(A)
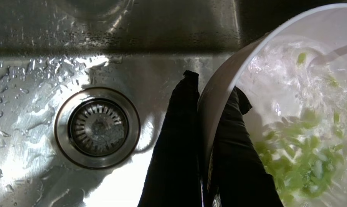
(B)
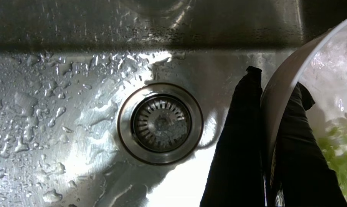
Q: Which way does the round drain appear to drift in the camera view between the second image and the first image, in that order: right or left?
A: left
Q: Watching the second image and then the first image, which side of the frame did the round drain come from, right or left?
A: right
